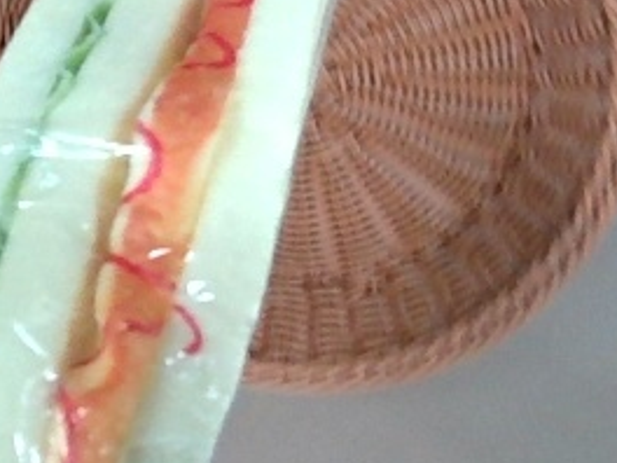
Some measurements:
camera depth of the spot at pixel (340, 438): 52.4 centimetres
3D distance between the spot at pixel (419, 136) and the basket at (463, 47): 4.6 centimetres
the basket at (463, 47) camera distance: 41.9 centimetres
